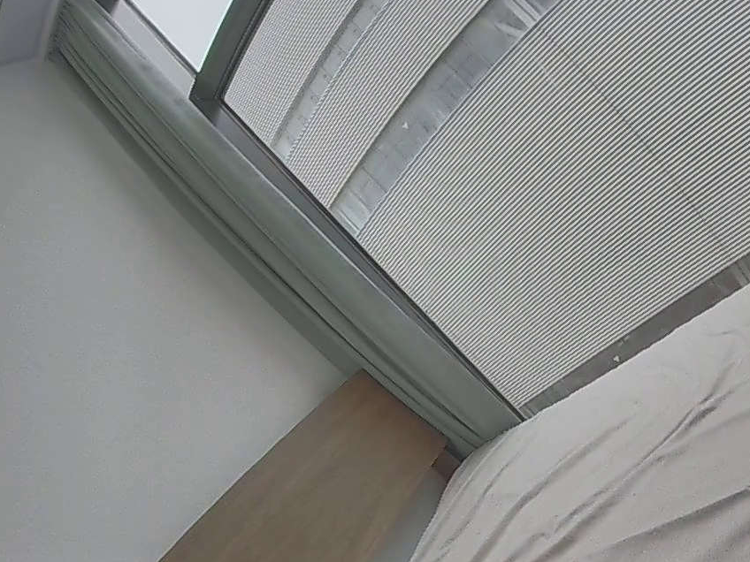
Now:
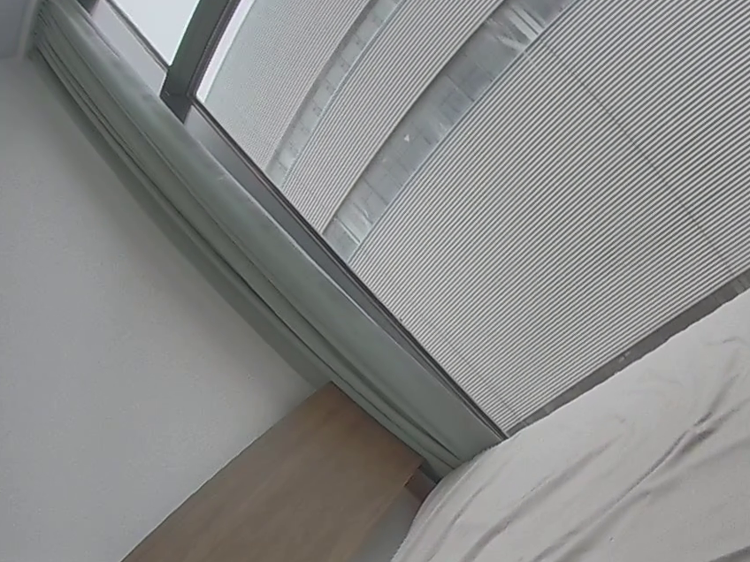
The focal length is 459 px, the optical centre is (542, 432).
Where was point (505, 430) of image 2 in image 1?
[520, 410]
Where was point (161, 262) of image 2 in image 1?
[197, 259]
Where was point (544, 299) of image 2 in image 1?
[561, 293]
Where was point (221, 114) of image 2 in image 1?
[246, 115]
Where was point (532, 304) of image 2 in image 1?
[551, 298]
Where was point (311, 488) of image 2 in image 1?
[351, 466]
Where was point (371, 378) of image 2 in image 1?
[402, 366]
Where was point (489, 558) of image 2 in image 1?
[526, 519]
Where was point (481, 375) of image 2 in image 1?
[502, 362]
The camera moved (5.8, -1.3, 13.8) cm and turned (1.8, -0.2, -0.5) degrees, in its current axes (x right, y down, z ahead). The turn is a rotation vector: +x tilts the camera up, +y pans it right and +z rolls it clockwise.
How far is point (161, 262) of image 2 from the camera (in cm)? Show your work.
Same point in image 1: (197, 259)
Lens distortion: too large to triangulate
Depth by eye ≈ 115.0 cm
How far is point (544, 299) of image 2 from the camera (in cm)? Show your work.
Same point in image 1: (561, 293)
Lens distortion: small
With the camera's turn undone = (561, 293) rotated by (-1.8, 0.2, 0.5) degrees = (564, 309)
Disparity in x = 564 − 544 = 20 px
Pixels from centre = 564 − 542 = 22 px
Depth = (focal length × move right − pixels from centre × move ahead) ÷ disparity = (459 × 5.8 − 22 × 13.8) ÷ 20 = (2662.2 − 303.6) ÷ 20 = 2358.6 ÷ 20 = 117.9 cm
